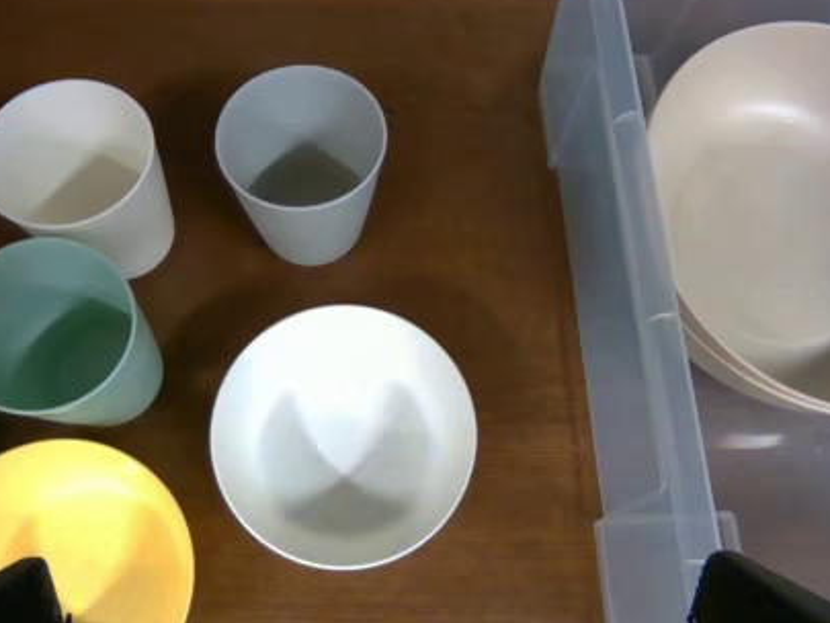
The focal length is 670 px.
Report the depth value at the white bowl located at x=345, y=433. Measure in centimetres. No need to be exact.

34 centimeters.

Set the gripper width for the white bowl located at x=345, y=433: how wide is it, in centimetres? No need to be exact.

12 centimeters.

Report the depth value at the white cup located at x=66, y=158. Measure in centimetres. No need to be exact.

34 centimeters.

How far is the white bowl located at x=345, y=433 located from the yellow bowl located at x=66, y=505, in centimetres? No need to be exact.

14 centimeters.

